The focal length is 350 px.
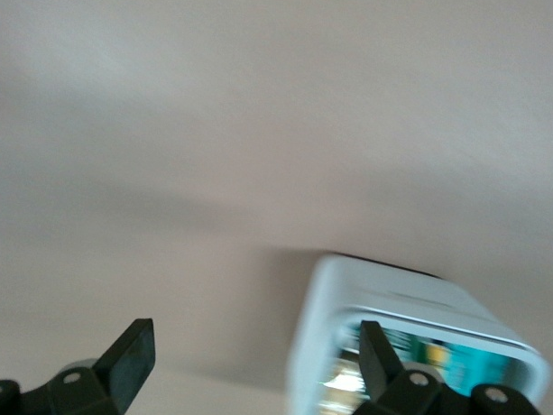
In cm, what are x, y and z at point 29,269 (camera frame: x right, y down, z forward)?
(-25.6, 6.4, 36.0)

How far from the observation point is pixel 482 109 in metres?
0.303

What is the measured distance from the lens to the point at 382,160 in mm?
317

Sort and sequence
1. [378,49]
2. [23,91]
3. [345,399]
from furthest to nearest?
[23,91]
[378,49]
[345,399]

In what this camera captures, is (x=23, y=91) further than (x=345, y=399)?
Yes

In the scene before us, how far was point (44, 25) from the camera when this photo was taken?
30.5cm

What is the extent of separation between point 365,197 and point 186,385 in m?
0.283

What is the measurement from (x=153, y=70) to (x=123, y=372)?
10.42 inches

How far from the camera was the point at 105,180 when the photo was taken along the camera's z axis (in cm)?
33.4

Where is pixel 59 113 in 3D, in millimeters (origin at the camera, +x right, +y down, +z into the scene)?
(-199, -87, 322)

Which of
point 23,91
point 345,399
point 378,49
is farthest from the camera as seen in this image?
point 23,91

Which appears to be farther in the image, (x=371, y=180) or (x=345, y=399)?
(x=371, y=180)

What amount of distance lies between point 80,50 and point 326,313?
305 mm

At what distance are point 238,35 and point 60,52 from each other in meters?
0.159

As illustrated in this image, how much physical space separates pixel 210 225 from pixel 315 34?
19.5cm

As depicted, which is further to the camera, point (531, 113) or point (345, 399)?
point (531, 113)

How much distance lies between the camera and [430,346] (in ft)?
0.753

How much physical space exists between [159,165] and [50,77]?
12.3cm

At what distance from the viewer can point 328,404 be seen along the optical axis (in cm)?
23.8

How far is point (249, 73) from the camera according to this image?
0.306 m

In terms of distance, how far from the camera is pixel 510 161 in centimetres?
31.2

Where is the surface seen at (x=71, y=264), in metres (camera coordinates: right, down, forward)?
(-0.210, 0.059, 0.357)

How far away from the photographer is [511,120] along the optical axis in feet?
0.996
